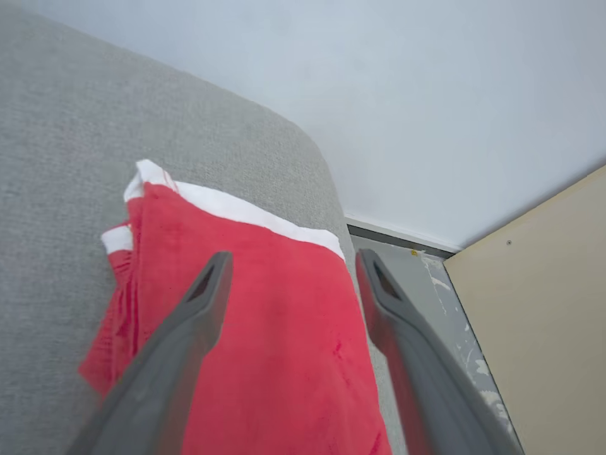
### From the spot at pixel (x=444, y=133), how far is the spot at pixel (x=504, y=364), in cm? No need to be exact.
64 centimetres

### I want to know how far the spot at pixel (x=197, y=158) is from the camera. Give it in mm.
245 millimetres

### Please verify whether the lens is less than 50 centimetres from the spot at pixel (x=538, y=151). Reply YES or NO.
NO

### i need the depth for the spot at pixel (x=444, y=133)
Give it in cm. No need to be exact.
64 centimetres

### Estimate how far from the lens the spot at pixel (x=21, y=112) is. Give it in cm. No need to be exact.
18 centimetres

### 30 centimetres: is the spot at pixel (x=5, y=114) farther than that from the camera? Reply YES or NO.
NO

